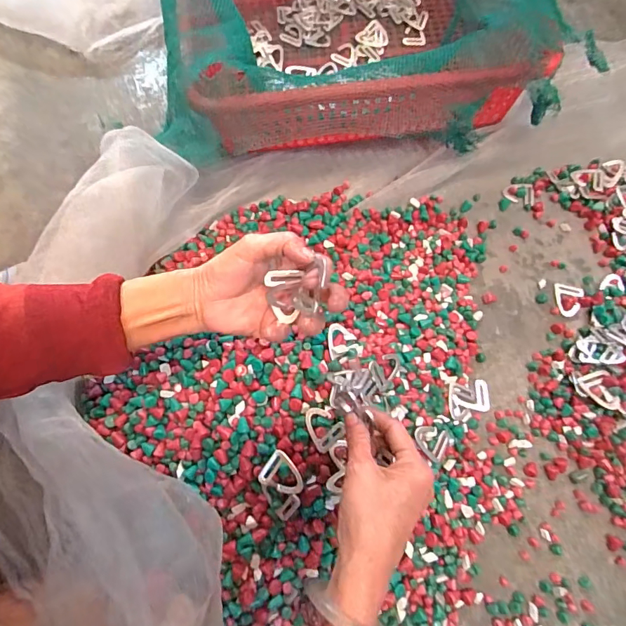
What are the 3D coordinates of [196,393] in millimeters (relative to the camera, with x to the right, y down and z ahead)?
(-132, 91, 485)

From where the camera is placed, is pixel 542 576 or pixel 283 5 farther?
pixel 283 5

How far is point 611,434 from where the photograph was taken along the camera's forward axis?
49.0cm

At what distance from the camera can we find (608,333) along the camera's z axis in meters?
0.521

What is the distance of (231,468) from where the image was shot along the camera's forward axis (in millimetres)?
459

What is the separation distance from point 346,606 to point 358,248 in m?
0.403

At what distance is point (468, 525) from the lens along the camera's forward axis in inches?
18.84

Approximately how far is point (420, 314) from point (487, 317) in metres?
0.092

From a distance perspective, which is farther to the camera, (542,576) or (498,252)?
(498,252)

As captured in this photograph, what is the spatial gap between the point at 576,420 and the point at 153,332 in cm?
47.5

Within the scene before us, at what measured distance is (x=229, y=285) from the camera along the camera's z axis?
1.119ft

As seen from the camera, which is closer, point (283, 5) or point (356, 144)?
point (356, 144)

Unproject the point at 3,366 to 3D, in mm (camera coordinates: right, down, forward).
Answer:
(-221, 38, 308)

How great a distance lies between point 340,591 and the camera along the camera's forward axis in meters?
0.273

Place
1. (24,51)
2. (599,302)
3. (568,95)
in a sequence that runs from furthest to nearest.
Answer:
(24,51), (568,95), (599,302)

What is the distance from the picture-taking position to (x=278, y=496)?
0.438 meters

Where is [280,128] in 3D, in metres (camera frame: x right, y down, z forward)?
(-0.043, -0.242, 0.563)

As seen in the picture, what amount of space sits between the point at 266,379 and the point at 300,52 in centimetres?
54.1

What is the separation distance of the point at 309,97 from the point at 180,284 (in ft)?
1.036

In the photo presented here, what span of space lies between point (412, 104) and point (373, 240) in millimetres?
183

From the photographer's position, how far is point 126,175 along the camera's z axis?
1.499ft

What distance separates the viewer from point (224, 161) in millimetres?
628

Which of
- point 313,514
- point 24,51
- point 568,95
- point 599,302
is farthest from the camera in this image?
point 24,51
